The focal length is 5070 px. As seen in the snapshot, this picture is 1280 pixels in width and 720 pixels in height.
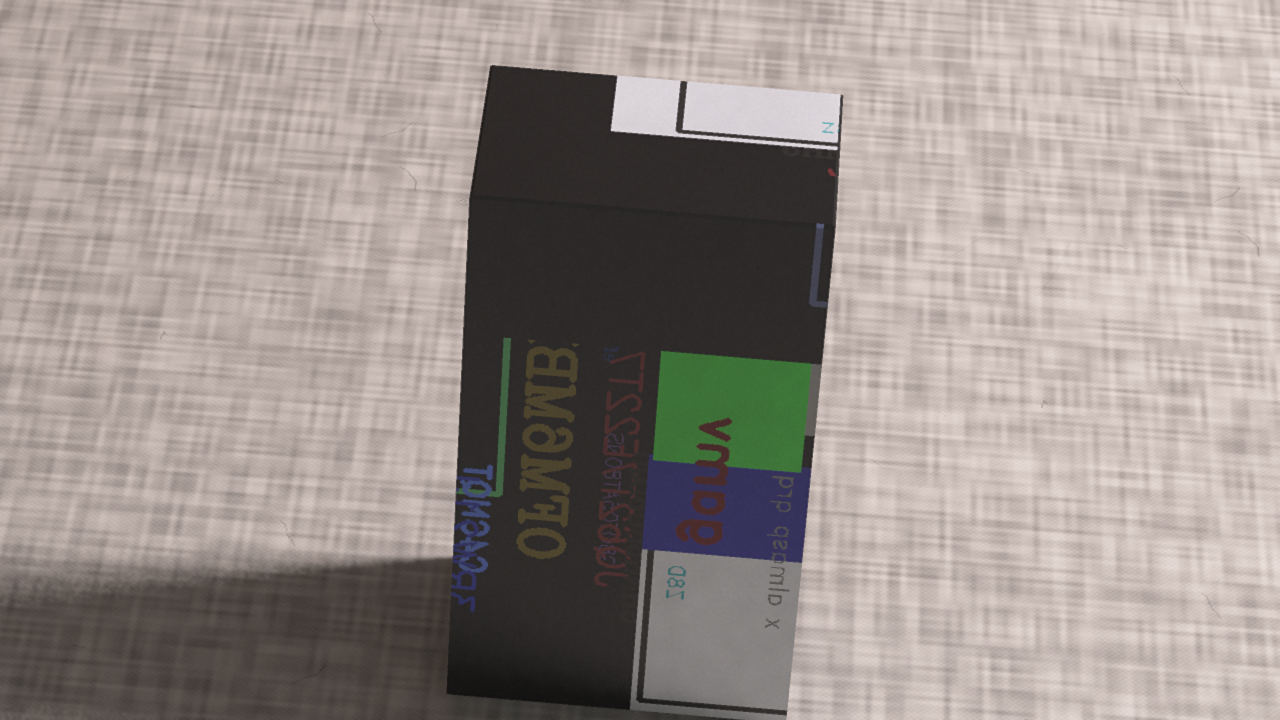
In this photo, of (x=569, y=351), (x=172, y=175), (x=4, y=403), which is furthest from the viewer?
(x=172, y=175)

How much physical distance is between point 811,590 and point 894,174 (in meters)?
0.20

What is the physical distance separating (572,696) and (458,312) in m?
0.18

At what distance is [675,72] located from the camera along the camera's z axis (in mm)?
1593

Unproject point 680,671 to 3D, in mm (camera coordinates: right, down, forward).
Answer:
(11, 82, 1341)

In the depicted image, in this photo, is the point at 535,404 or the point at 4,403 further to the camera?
the point at 4,403

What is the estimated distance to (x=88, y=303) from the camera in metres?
1.48

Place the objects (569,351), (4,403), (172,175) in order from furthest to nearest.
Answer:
1. (172,175)
2. (4,403)
3. (569,351)

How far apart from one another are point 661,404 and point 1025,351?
0.23 m

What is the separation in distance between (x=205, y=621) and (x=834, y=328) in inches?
8.94

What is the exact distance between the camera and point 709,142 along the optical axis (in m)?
1.28

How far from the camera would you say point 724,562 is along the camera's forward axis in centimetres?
131.7

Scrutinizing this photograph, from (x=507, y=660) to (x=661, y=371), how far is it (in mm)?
106

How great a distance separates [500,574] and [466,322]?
0.270 ft

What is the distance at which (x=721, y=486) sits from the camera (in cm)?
130.2

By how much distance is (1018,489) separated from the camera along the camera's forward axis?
1.44 m

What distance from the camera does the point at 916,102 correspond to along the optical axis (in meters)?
1.59

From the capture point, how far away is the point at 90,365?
145.7 centimetres

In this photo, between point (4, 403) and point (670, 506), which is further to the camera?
point (4, 403)

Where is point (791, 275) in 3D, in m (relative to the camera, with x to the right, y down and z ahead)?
(0.038, -0.021, 1.260)

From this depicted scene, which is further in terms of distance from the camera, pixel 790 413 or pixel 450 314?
pixel 450 314

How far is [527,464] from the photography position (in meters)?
1.30

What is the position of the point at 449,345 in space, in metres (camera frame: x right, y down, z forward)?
(-0.055, -0.004, 1.474)
